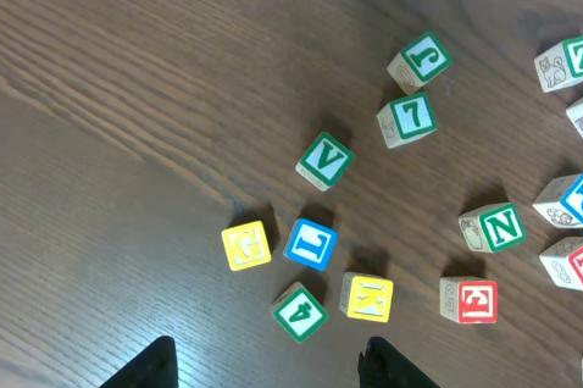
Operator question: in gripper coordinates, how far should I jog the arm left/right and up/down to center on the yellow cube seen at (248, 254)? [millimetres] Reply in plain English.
The alignment correction needed for the yellow cube seen at (248, 254) in the gripper frame is 13 mm left and 74 mm down.
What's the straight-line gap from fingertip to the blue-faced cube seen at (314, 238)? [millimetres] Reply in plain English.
The gap from the gripper tips to the blue-faced cube seen at (314, 238) is around 193 mm.
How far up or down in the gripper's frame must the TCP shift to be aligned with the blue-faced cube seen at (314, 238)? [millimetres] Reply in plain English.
For the arm to point straight at the blue-faced cube seen at (314, 238), its up/down shift in the tool frame is 65 mm down.
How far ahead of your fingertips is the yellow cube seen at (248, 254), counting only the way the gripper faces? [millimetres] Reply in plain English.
Only counting the approach direction, the yellow cube seen at (248, 254) is forward of the fingertip plane by 173 mm.
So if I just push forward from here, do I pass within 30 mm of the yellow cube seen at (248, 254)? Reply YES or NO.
NO
